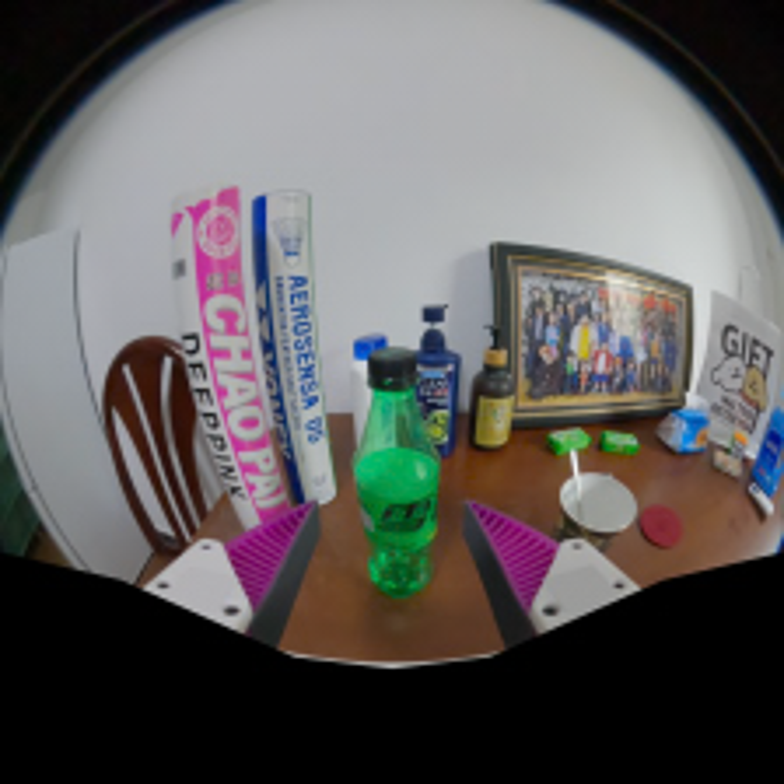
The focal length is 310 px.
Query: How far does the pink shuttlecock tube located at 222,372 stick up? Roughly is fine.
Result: 377 millimeters
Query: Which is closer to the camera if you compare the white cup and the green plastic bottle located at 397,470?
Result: the green plastic bottle
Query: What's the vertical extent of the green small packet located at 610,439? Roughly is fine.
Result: 26 millimeters
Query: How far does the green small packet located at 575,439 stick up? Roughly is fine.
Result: 25 millimeters
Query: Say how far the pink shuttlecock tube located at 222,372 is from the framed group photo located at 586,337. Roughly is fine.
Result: 615 millimeters
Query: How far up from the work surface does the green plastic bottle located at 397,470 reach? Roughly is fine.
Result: 249 millimeters
